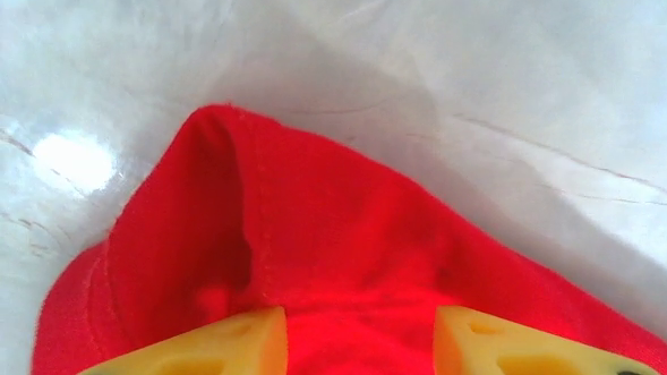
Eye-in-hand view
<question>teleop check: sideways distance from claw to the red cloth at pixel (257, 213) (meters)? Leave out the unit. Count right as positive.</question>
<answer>-0.018</answer>
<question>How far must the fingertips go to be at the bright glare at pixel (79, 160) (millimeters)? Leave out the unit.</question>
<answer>66</answer>
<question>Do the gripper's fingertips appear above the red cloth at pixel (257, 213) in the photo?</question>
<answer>no</answer>
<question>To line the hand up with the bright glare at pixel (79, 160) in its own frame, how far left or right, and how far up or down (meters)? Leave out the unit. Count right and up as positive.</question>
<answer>-0.055, 0.035</answer>
